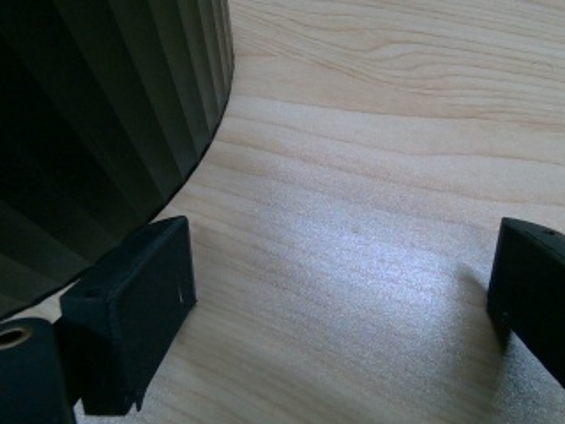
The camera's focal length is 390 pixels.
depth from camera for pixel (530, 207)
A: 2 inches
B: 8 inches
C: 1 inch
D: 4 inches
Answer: D
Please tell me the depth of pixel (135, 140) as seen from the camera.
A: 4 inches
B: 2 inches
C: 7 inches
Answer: A
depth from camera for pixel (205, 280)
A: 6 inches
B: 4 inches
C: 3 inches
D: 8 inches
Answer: B
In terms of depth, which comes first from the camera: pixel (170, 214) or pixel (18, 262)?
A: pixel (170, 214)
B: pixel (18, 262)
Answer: B
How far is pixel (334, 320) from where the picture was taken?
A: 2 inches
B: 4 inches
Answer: B
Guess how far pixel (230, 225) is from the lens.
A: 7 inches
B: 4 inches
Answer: B
